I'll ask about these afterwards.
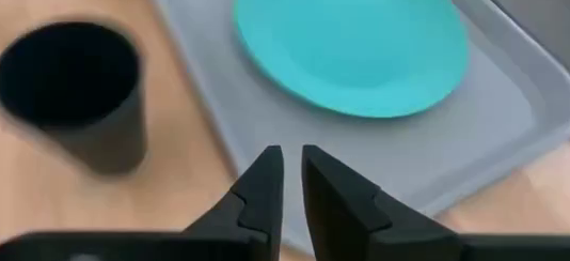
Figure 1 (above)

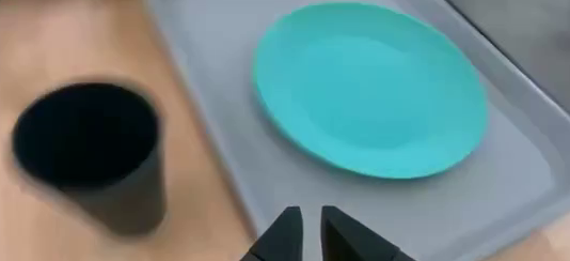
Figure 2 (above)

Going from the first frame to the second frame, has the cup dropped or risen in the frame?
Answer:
dropped
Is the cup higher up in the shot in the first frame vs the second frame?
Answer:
yes
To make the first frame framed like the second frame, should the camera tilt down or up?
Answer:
up
